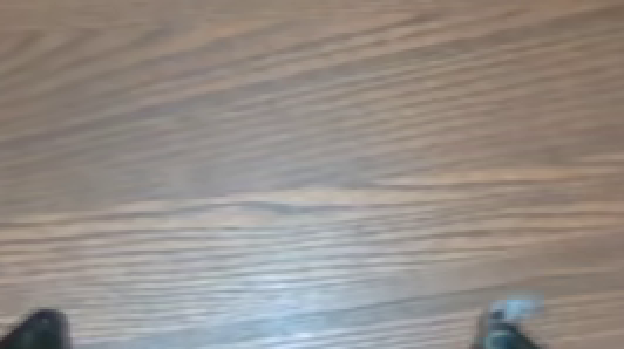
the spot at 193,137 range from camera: 457 millimeters
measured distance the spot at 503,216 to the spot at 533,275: 38 millimeters
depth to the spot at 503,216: 479 millimeters
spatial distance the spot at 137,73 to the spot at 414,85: 180 millimeters
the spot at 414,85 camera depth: 505 millimeters
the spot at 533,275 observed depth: 468 millimeters
